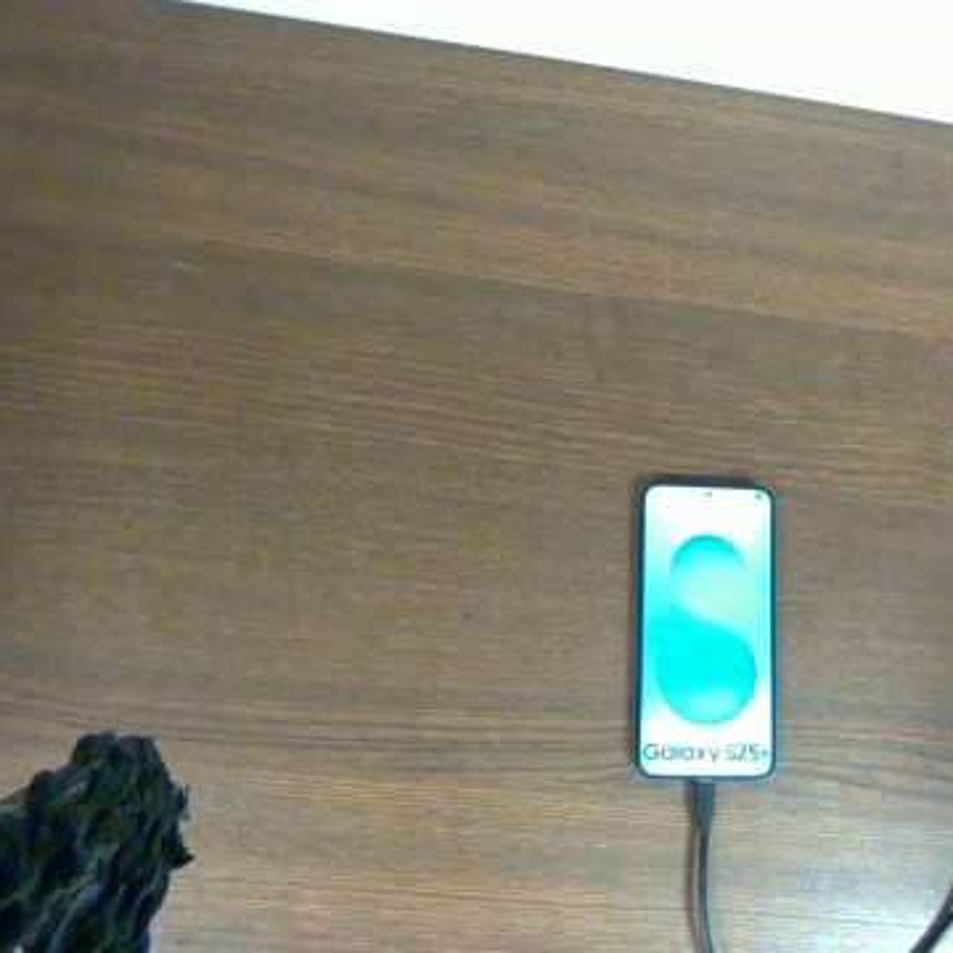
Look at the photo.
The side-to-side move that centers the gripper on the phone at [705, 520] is 66 mm to the right.
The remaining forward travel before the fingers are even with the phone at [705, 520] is 353 mm.
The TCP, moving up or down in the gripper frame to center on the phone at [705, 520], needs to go 161 mm down.
